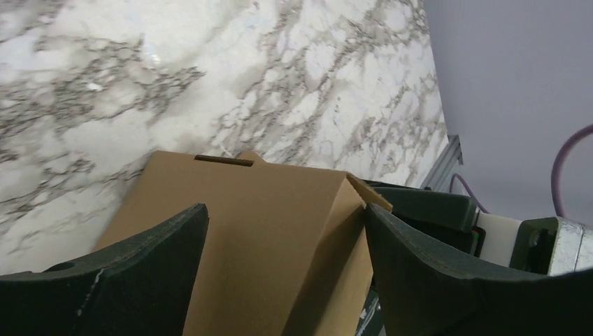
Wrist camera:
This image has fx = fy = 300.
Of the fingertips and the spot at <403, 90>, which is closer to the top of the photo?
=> the spot at <403, 90>
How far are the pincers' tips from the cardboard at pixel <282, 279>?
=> approx. 3.8 centimeters
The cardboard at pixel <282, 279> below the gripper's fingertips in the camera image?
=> yes
